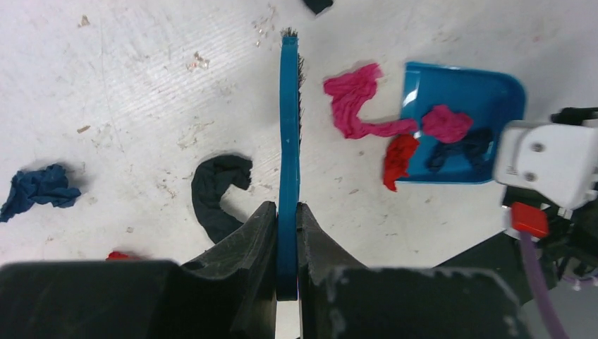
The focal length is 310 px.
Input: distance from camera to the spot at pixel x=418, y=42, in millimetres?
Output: Around 304 millimetres.
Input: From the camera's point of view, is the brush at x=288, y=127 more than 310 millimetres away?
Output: No.
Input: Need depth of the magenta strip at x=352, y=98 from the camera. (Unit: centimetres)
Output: Around 31 centimetres.
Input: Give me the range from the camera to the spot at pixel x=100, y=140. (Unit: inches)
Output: Around 11 inches.
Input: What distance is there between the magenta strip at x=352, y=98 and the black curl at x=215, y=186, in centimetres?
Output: Around 16 centimetres.
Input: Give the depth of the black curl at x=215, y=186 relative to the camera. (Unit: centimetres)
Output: Around 30 centimetres.
